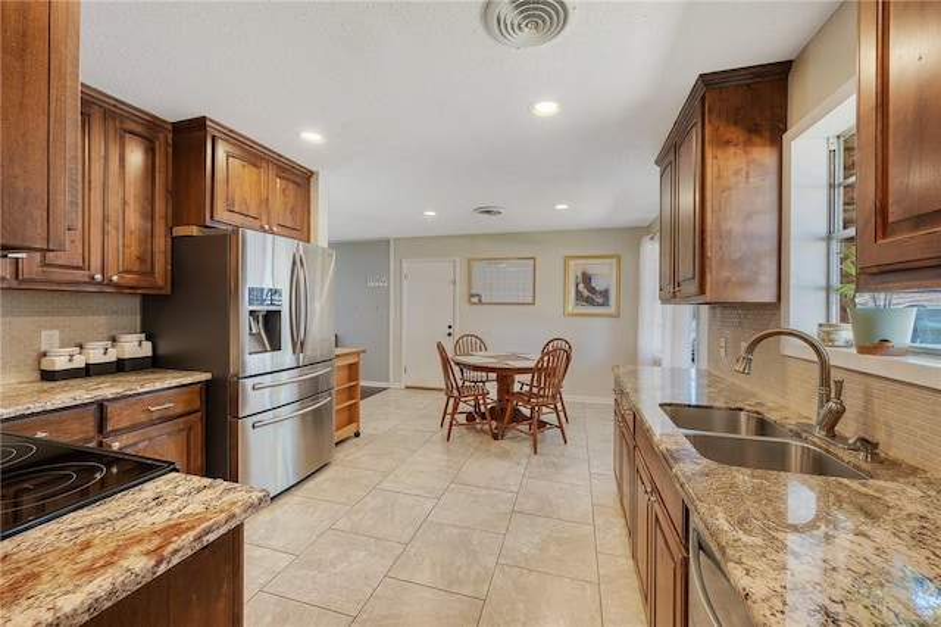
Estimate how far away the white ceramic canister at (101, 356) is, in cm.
221.0
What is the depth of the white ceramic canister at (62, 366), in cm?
207.4
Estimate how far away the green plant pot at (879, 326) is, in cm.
131.3
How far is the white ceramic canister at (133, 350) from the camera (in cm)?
235.7
